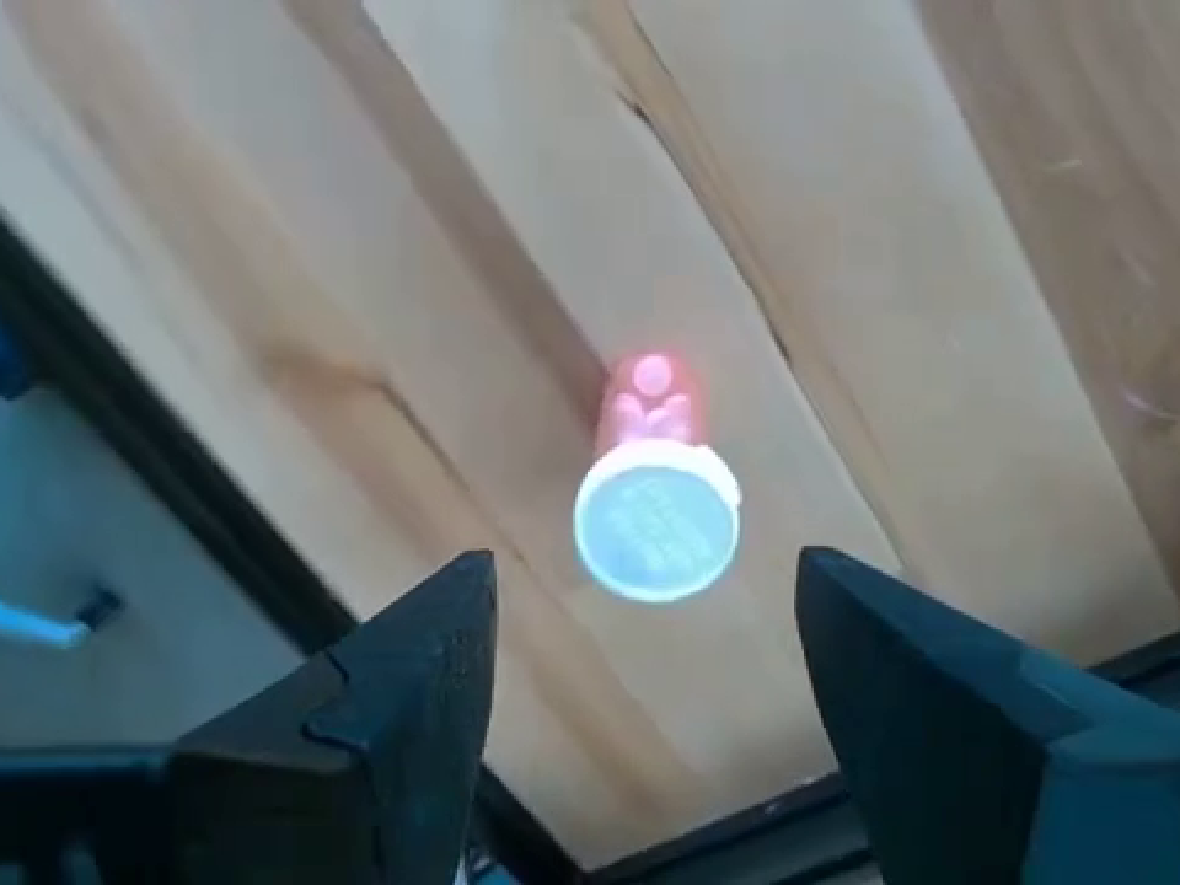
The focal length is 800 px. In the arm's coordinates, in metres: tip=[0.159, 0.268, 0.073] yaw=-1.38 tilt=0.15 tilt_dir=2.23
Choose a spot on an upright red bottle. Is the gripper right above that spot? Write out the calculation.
Upright red bottle: pixel (655, 512)
Going straight down, the gripper lands at: (667, 499)
Error right in the picture ~ -0.002 m
Error up in the picture ~ -0.003 m
Picture right, in the arm's axes = (cos(yaw), sin(yaw)) = (cos(-1.38), sin(-1.38)) = (0.190, -0.982)
Picture up, in the arm's axes = (-sin(yaw), cos(yaw)) = (0.982, 0.190)
Move = error right * picture right + error up * picture up = -0.002 * (0.190, -0.982) + (-0.003) * (0.982, 0.190) = (-0.003, 0.001) m
New position = tip + move = (0.159, 0.268) + (-0.003, 0.001) = (0.156, 0.269) m
Length of the move = sqrt((-0.003)**2 + 0.001**2) = 0.003 m
Lined up (within 0.02 m)? 0.003 < 0.02, so yes
